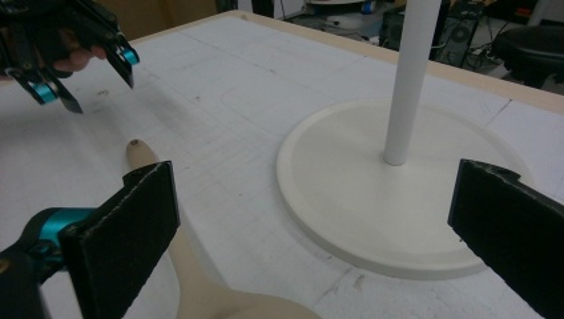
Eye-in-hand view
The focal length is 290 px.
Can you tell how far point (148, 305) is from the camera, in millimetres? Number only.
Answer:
186
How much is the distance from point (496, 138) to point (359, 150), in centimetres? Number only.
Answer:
12.8
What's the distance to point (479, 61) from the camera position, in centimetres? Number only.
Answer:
173.0
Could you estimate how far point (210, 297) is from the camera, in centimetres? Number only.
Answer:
18.6
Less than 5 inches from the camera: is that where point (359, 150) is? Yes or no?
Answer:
No.
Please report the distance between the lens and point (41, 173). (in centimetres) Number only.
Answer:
29.5
